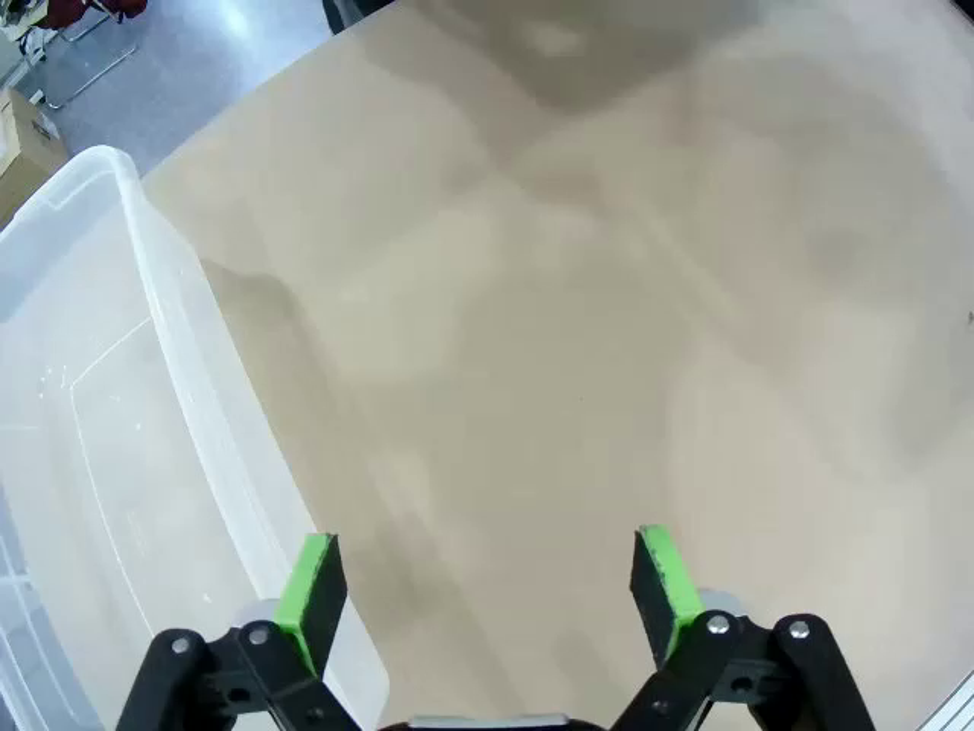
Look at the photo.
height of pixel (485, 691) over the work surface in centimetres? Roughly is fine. 0
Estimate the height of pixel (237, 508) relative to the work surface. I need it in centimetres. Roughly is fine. 10
